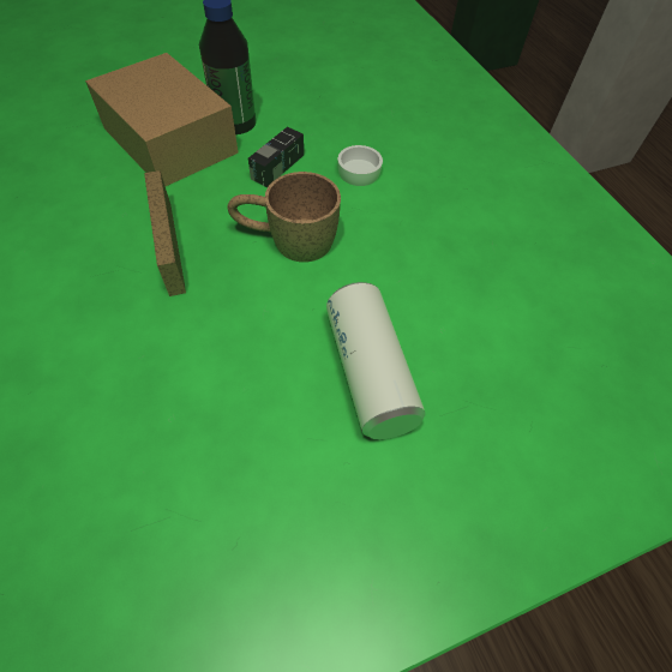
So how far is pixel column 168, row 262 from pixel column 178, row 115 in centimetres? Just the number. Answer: 20.2
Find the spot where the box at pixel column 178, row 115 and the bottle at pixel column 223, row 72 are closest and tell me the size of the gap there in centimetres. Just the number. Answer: 0.5
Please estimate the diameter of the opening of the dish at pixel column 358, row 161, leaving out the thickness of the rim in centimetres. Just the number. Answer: 4.6
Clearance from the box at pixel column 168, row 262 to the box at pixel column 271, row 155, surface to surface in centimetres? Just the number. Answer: 9.8
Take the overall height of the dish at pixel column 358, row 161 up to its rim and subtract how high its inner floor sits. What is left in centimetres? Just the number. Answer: 1.7
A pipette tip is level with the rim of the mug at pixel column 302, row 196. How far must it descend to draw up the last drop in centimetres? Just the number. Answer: 5.7
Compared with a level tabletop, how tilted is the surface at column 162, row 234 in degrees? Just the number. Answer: 1
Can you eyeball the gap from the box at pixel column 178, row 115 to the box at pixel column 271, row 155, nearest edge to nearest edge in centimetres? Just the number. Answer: 4.4
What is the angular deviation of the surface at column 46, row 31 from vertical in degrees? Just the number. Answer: 90
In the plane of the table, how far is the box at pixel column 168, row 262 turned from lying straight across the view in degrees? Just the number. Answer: 73
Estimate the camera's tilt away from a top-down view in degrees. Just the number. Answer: 33
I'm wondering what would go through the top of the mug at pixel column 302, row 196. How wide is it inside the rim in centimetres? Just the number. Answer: 6.8
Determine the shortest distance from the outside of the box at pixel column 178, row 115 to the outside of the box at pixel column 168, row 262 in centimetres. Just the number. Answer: 2.9
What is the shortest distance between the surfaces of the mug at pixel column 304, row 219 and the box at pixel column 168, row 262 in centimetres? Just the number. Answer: 5.9
